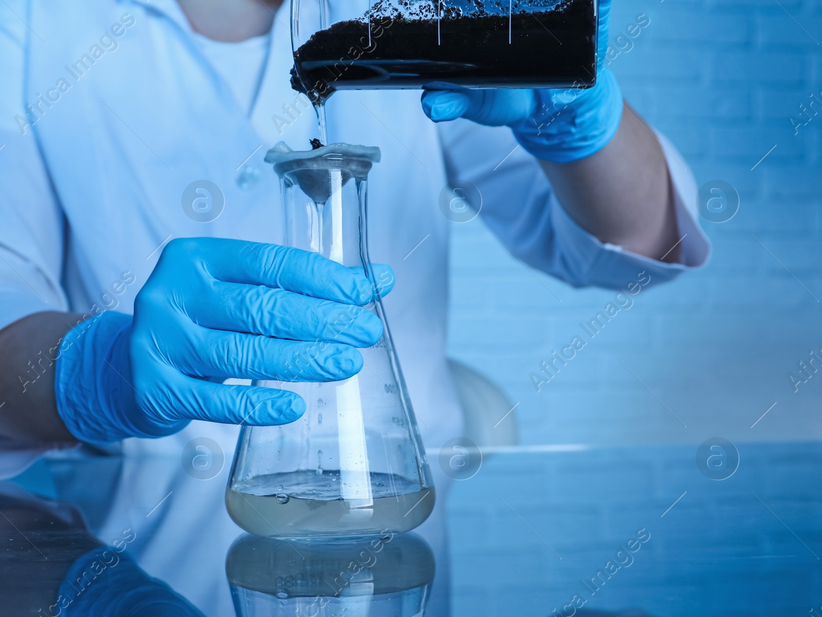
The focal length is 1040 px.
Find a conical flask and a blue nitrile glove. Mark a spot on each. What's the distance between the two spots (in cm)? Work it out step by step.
Conical flask: at (339, 417), depth ≈ 37.9 cm
Blue nitrile glove: at (218, 339), depth ≈ 42.0 cm
Gap in the image plane ≈ 5.6 cm
Depth gap = 42.0 - 37.9 = 4.1 cm
Distance = √(gap in the image plane² + depth gap²) = √(5.6² + 4.1²) = 6.9 cm
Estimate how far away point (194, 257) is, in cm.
43.4
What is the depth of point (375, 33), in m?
0.385
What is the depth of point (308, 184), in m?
0.377
